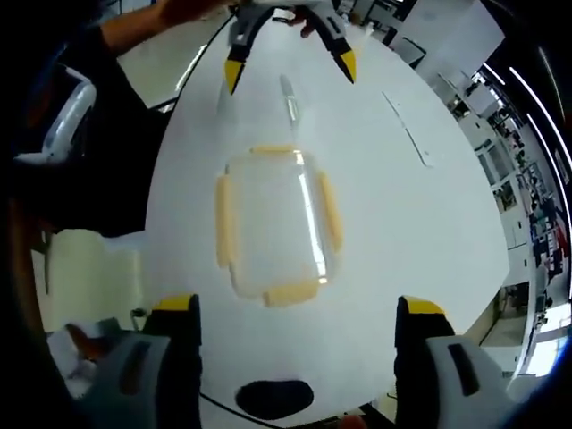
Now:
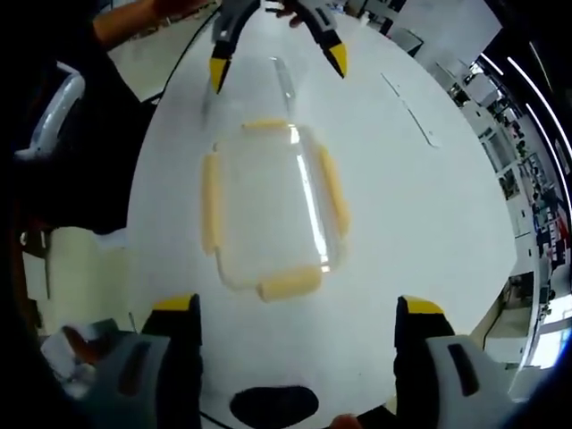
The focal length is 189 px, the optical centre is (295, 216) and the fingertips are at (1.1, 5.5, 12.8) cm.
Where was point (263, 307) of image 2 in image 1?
[265, 312]
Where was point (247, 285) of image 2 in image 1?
[255, 294]
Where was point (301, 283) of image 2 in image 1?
[300, 292]
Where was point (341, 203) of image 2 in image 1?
[337, 223]
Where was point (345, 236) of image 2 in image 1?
[339, 251]
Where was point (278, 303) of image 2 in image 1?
[279, 308]
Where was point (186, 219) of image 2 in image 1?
[201, 234]
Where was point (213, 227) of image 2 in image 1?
[227, 244]
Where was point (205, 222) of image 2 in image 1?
[219, 239]
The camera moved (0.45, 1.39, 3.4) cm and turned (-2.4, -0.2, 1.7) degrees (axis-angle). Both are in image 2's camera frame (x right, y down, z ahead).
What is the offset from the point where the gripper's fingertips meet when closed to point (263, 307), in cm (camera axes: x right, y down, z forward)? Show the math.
Same point in image 1: (265, 312)
Lens distortion: small
Without the rotation = (265, 312) rotated by (2.4, 0.2, -1.7) degrees = (269, 303)
Shift in x = 269 - 263 = 6 px, too small to triangulate
Depth ~ 17.6 cm
Right of the camera ~ -3.3 cm
Down from the camera ~ 9.4 cm
Offset = (right, down, depth) - fingertips = (-3.3, 9.4, 17.6) - (1.1, 5.5, 12.8) = (-4.4, 3.9, 4.8) cm
Between the fingers? no
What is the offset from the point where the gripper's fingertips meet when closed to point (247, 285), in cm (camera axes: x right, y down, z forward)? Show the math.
Same point in image 1: (255, 294)
Lens distortion: small
Without the rotation = (255, 294) rotated by (2.4, 0.2, -1.7) degrees = (259, 286)
Shift in x = 259 - 247 = 12 px
Pixels from centre = 259 - 295 = -36 px
Depth = (focal length * move right - pixels from centre * move ahead) / shift = (189 * 0.45 - (-36) * 3.4) / 12 = (85.05 - (-122.4)) / 12 = 207.45 / 12 = 17.3 cm
Right of the camera ~ -4.8 cm
Down from the camera ~ 6.7 cm
Offset = (right, down, depth) - fingertips = (-4.8, 6.7, 17.3) - (1.1, 5.5, 12.8) = (-5.9, 1.2, 4.5) cm
Between the fingers? no
